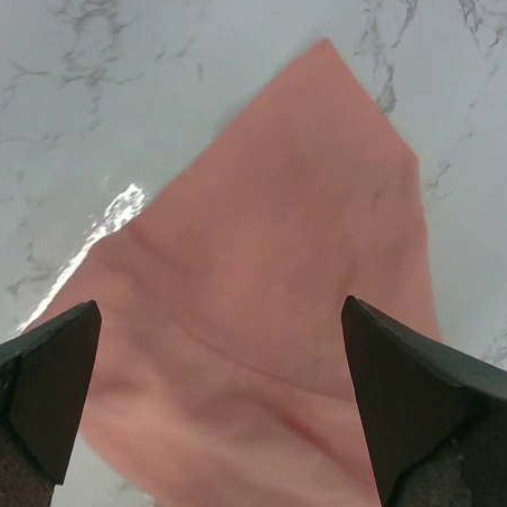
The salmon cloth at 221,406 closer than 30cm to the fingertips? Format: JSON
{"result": true}
